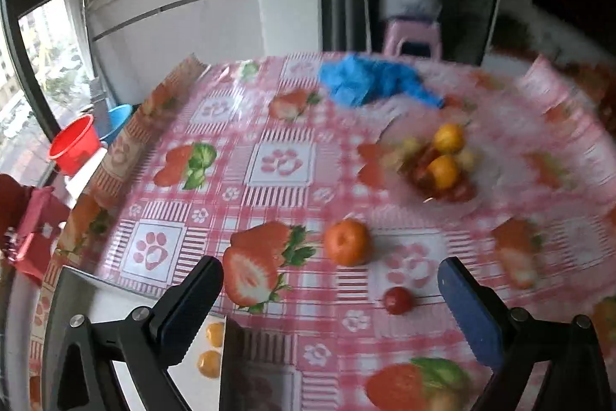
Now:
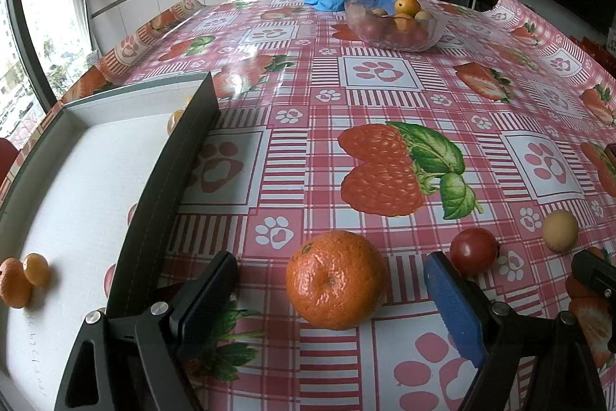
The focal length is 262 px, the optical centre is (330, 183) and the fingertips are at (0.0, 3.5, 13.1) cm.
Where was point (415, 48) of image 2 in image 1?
[455, 212]
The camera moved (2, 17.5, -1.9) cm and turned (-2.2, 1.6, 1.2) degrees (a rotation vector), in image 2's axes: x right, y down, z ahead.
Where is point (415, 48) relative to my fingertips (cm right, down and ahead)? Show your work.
In image 1: (455, 212)
Lens distortion: too large to triangulate
Depth by eye ≈ 26.5 cm
Right of the camera ≈ 10.0 cm
Down from the camera ≈ -15.7 cm
Offset = (right, down, depth) - fingertips = (10.0, -15.7, 26.5) - (0.0, 3.5, 13.1) = (10.0, -19.2, 13.4) cm
If I closed now, would that point be between the fingertips? no
